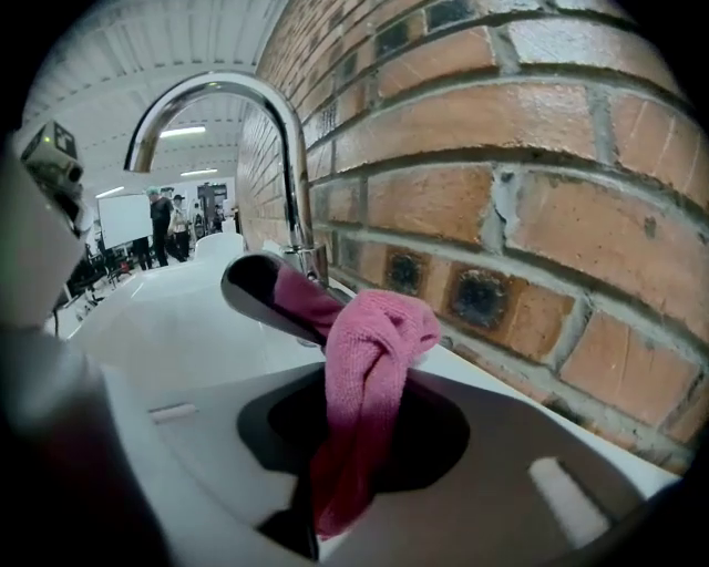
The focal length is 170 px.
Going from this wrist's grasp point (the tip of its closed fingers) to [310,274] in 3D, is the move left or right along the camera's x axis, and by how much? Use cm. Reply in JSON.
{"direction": "left", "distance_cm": 3.5}

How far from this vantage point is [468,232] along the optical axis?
0.307 ft

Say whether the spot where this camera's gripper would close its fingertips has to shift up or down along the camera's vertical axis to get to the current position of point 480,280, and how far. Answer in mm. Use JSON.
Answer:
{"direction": "up", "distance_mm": 53}

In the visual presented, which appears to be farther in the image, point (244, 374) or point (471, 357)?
point (244, 374)

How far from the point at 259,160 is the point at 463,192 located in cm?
85.5

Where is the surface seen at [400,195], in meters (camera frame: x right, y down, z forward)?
(0.036, -0.072, 0.129)

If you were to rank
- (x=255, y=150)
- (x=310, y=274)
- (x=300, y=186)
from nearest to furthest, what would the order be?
(x=300, y=186) → (x=310, y=274) → (x=255, y=150)

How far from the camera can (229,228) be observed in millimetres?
2826

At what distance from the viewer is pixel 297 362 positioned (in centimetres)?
15.9

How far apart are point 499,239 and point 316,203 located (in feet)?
0.782

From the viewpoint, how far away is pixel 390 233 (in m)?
0.147

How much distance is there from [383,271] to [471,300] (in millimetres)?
85

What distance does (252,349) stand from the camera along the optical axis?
192mm

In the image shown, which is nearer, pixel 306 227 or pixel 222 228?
pixel 306 227

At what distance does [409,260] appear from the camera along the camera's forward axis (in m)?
0.137

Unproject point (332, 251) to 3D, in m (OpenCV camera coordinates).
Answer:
(-0.034, -0.041, 0.230)

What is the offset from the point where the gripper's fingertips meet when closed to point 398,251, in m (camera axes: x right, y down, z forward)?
(0.043, -0.079, 0.038)

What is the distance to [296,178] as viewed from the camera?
4.66 inches

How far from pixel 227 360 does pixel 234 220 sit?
3.789 metres

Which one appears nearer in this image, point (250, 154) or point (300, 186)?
point (300, 186)

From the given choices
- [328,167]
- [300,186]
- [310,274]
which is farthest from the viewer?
[328,167]

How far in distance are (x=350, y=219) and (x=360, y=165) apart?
5.9cm

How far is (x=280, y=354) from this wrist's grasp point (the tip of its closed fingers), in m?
0.110

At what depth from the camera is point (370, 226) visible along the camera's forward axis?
6.46 inches

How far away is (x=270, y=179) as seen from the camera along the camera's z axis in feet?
1.501

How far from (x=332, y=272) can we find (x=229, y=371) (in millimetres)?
193

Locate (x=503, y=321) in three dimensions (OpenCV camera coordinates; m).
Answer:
(0.094, 0.026, 0.086)
